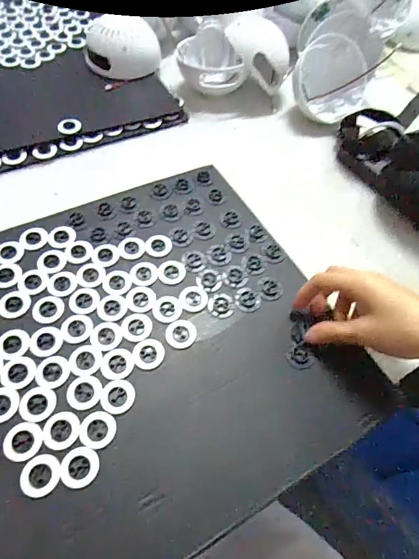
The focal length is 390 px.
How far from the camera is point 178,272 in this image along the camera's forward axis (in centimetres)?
41.7

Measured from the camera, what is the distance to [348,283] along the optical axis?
349 millimetres

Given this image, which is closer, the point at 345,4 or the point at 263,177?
the point at 263,177

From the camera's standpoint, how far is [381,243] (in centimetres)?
47.2

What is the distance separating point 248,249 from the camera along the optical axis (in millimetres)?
441

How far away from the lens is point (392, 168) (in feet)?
1.62

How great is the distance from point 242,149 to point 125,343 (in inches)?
12.53

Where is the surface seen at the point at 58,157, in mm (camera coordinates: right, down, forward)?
(-193, -156, 503)

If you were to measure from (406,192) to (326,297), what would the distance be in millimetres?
198

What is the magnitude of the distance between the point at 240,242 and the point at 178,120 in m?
0.23

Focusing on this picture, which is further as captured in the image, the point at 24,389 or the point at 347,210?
the point at 347,210

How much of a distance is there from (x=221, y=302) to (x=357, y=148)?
0.962 ft

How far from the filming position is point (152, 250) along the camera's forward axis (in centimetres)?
42.9

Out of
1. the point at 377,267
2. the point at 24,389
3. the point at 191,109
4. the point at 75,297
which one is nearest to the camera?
the point at 24,389

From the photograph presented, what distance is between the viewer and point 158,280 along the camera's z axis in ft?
1.34

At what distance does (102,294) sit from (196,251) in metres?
0.11

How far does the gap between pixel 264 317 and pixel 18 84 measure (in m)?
0.48

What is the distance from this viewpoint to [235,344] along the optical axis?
15.15 inches

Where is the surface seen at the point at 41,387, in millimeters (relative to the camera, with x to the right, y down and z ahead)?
(-146, 94, 343)

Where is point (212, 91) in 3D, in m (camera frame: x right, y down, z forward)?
(0.005, -0.288, 0.604)

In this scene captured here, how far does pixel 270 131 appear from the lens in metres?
0.56

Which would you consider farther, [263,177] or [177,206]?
[263,177]

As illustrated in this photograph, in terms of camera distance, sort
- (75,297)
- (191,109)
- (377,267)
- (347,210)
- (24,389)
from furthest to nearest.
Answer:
(191,109) → (347,210) → (377,267) → (75,297) → (24,389)
